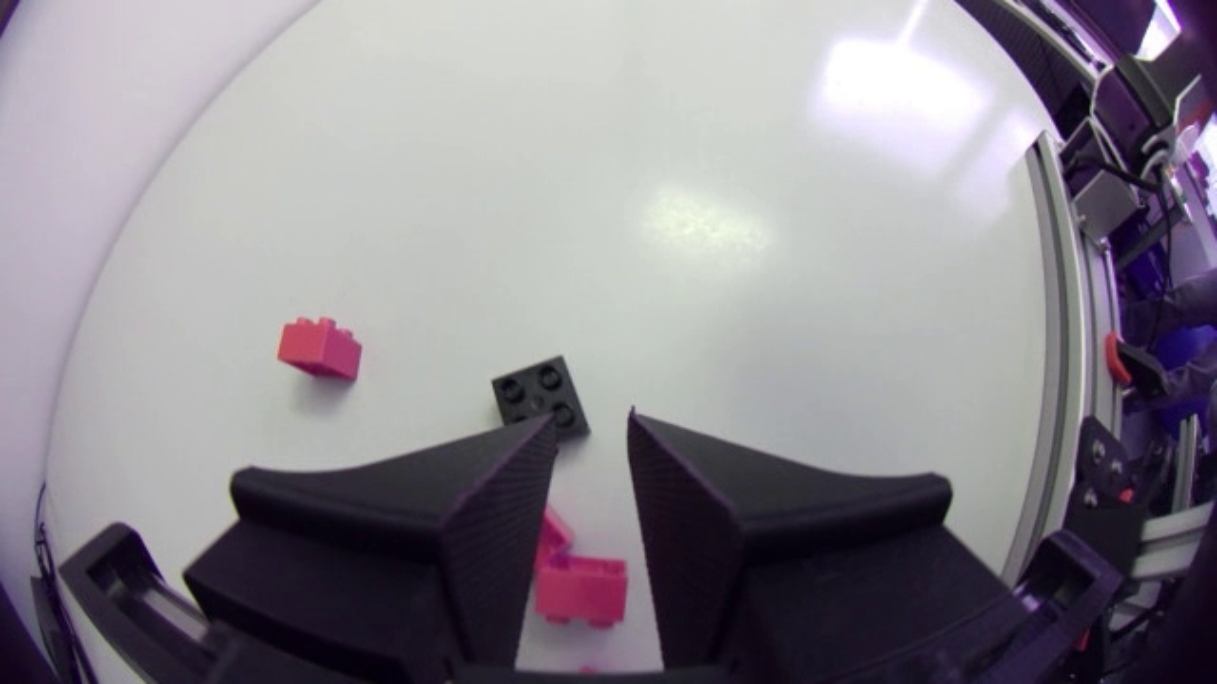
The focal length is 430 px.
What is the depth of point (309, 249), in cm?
22.9
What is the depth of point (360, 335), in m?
0.204
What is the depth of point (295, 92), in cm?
30.7
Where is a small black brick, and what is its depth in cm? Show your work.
Position in the image: (542, 396)
Edge pixels: (503, 420), (576, 393)
Apparent span = sqrt((576 - 503)^2 + (420 - 393)^2) = 78 px
Physical span: about 3.1 cm
Distance from the camera = focal length * physical span / apparent span = 430 * 3.1 / 78 = 17.1 cm
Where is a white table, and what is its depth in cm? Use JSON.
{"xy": [763, 227], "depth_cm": 20.8}
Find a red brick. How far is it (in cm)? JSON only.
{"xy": [320, 350], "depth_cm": 16.8}
